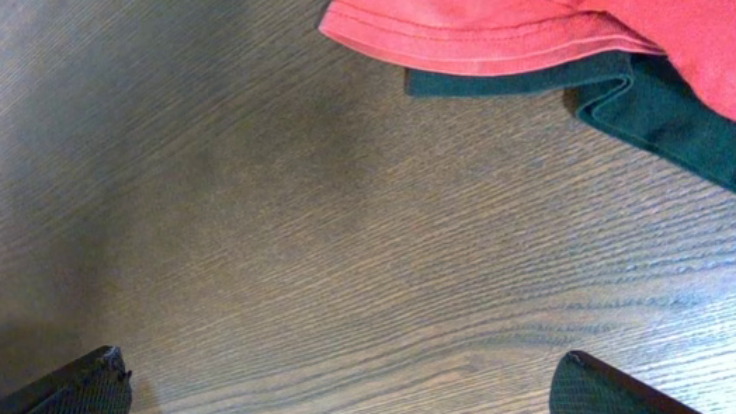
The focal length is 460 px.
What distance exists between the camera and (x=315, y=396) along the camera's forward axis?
0.820 ft

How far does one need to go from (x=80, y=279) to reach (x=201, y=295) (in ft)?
0.340

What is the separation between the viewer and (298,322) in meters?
0.251

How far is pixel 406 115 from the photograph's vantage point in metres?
0.227

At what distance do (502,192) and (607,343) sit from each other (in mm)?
79

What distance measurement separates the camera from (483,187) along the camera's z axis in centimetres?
21.7

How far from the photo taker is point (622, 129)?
19.4cm

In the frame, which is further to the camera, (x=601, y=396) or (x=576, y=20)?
(x=576, y=20)

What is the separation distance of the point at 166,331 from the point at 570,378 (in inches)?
10.11

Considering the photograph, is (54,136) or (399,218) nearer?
(399,218)

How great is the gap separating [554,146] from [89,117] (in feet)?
0.937

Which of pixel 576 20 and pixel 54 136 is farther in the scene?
pixel 54 136

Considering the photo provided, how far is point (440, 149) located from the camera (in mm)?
222

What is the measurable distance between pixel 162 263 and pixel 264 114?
0.383 feet

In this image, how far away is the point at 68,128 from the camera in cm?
30.0

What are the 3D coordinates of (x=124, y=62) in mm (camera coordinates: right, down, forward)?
(-157, -93, 282)

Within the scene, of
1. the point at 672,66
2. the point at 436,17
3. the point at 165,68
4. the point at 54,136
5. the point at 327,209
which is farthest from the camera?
the point at 54,136

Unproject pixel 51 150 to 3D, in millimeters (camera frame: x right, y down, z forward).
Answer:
(-224, -40, 307)

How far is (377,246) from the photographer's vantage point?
235mm

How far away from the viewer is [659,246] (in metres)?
0.196

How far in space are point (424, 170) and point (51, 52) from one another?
0.276 m

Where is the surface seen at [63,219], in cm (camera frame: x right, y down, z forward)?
(-21.4, 0.9, 30.6)

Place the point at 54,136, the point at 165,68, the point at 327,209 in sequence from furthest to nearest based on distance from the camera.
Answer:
the point at 54,136 > the point at 165,68 > the point at 327,209
